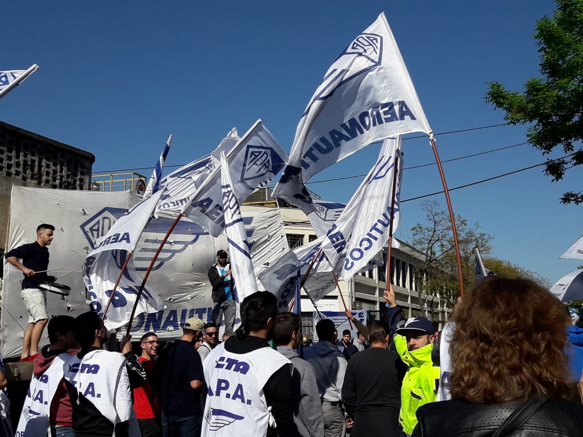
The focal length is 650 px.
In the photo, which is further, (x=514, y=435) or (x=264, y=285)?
(x=264, y=285)

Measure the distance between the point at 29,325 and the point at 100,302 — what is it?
1.08m

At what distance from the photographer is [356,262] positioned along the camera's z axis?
763cm

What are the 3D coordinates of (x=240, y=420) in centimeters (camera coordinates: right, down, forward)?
(-31, 125, 401)

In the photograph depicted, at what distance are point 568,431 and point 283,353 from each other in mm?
3390

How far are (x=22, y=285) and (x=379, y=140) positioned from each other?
4.83m

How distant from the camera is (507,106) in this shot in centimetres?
1384

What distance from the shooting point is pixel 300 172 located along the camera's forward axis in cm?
735

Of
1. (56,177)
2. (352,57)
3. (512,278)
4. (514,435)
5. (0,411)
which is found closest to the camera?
(514,435)

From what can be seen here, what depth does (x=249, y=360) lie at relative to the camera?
4.06 meters

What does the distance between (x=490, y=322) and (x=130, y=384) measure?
361 centimetres

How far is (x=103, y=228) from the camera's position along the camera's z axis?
35.6 feet

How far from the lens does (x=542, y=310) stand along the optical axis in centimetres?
200

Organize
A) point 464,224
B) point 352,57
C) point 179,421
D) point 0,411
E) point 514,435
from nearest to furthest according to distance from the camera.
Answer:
point 514,435 < point 0,411 < point 179,421 < point 352,57 < point 464,224

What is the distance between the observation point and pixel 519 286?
81.7 inches

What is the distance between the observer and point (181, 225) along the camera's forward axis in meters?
11.7

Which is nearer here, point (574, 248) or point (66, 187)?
point (574, 248)

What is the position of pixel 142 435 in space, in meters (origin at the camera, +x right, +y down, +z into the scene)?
(-1.43, 2.09, 6.21)

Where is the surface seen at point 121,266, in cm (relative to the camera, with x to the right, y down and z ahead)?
(-219, 62, 833)

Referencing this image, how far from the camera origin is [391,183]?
823 centimetres

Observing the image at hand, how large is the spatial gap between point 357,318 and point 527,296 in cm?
2186

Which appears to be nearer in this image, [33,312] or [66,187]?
[33,312]

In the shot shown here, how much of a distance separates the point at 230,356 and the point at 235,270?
2.26 metres
